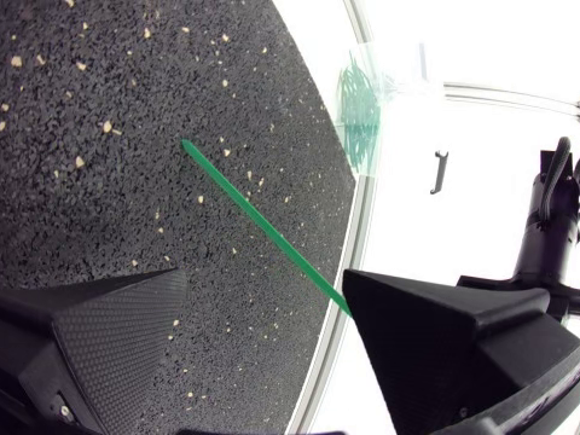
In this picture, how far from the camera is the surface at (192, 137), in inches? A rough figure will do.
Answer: 6 in
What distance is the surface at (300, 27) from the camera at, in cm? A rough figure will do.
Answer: 28 cm
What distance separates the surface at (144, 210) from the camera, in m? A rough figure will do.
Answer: 0.13 m
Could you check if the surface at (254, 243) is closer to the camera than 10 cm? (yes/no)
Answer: No
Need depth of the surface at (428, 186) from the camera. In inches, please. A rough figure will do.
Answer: 17 in
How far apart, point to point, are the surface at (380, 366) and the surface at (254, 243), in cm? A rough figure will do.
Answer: 17 cm
